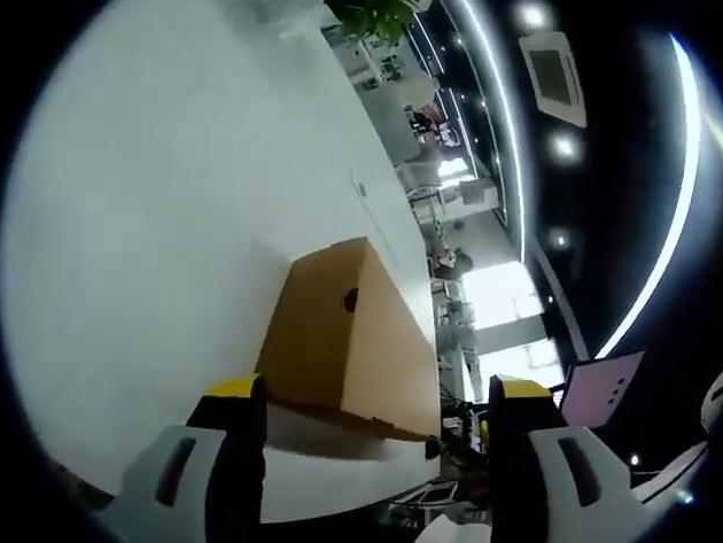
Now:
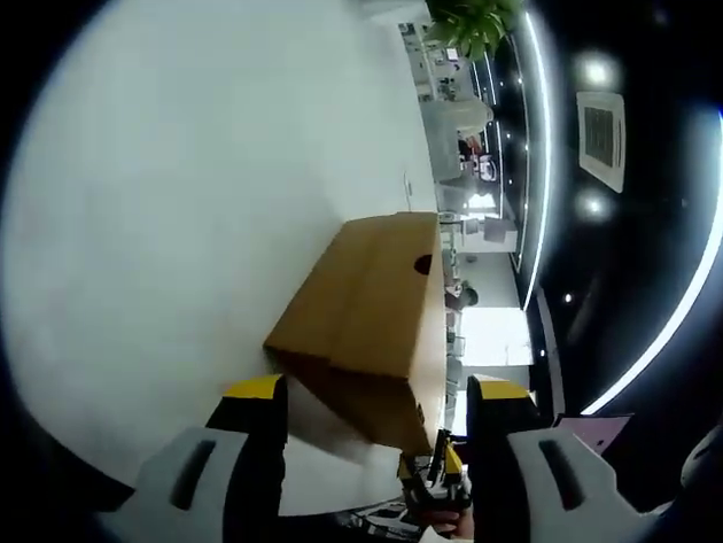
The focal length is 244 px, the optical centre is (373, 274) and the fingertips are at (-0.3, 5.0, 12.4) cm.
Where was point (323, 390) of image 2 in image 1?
[307, 412]
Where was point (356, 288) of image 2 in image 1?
[303, 334]
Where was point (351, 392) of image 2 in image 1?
[325, 414]
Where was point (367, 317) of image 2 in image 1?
[315, 359]
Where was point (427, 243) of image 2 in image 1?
[353, 277]
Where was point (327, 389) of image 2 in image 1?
[310, 411]
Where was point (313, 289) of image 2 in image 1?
[277, 335]
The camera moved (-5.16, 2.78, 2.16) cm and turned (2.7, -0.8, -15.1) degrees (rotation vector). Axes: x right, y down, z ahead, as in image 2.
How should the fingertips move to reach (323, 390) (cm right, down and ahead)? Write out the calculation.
In image 1: (307, 412)
Lens distortion: too large to triangulate
Depth ≈ 16.2 cm
Right of the camera ≈ -3.7 cm
Down from the camera ≈ 8.5 cm
From the fingertips = (right, down, depth) - fingertips = (-3.7, 8.5, 16.2) - (-0.3, 5.0, 12.4) = (-3.4, 3.5, 3.8) cm
Would closing now pinch that exact spot? no
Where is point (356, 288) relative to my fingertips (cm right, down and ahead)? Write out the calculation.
In image 1: (303, 334)
Lens distortion: small
With the camera's turn undone = (303, 334) rotated by (-2.7, 0.8, 15.1) degrees = (291, 326)
Parallax in x = 291 - 356 = -65 px
Pixels from centre = 291 - 373 = -82 px
Depth = (focal length × move right - pixels from centre × move ahead) / parallax = (244 × (-5.16) - (-82) × 2.16) / (-65) = (-1259.04 - (-177.12)) / (-65) = -1081.92 / (-65) = 16.6 cm
Right of the camera = (x - centre x) × depth / focal length = (356 - 373) × 16.6 / 244 = -1.2 cm
Down from the camera = (y - centre y) × depth / focal length = (288 - 274) × 16.6 / 244 = 1.0 cm
From the fingertips = (right, down, depth) - fingertips = (-1.2, 1.0, 16.6) - (-0.3, 5.0, 12.4) = (-0.9, -4.0, 4.2) cm
Would closing now pinch that exact spot? no
